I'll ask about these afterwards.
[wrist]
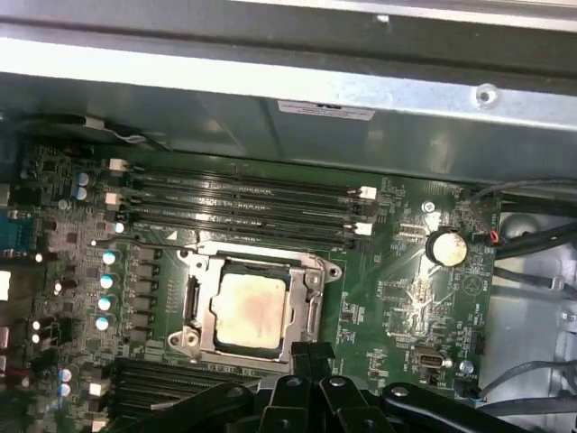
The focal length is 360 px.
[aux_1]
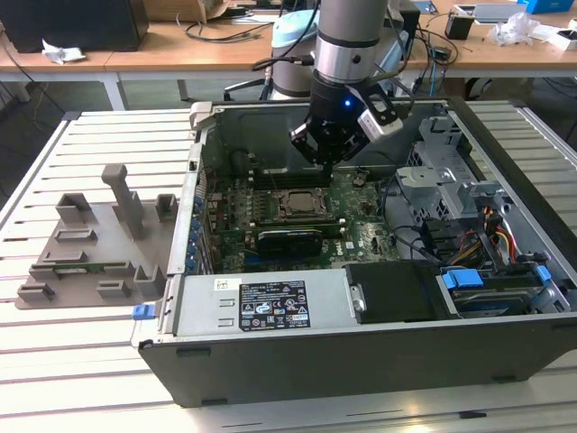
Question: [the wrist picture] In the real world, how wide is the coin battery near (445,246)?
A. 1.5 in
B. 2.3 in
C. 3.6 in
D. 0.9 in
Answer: D

